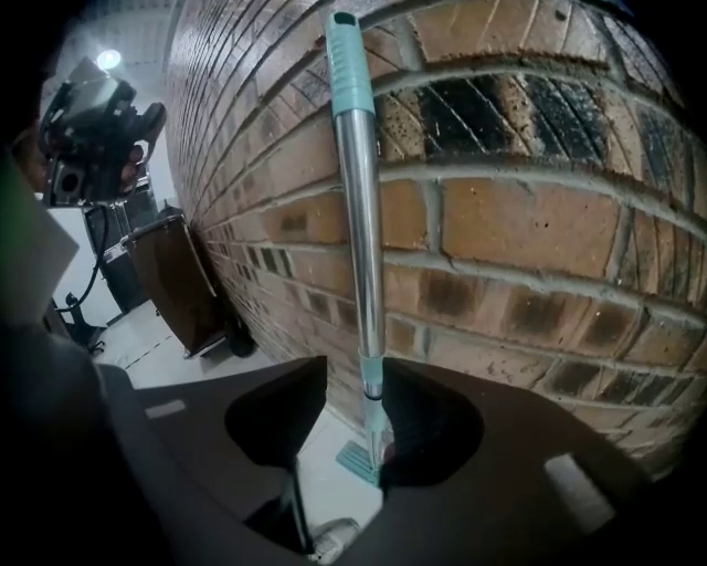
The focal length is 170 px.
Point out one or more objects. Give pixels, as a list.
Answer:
- brick wall (530, 221)

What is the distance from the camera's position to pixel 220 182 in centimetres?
28.8

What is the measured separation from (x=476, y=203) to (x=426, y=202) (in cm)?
3.0

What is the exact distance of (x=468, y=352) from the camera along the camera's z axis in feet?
0.405

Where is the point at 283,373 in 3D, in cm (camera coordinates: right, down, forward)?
(-3.2, 4.4, 6.6)

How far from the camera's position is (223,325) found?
1.026 metres

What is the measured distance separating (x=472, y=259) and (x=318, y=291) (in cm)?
17.9

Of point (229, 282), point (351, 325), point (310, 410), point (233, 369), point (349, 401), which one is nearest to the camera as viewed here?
point (310, 410)

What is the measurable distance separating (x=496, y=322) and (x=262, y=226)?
1.009ft

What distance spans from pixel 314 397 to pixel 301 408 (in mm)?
12

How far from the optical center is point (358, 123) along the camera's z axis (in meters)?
0.076

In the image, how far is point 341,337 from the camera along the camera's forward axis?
245 mm

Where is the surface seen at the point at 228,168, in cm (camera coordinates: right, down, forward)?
(-23.8, -20.5, 23.7)

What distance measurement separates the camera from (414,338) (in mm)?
156

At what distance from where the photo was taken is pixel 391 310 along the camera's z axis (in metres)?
0.157

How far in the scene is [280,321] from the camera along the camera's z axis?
41.4 centimetres

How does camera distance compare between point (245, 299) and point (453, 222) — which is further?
point (245, 299)

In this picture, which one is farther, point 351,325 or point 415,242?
point 351,325
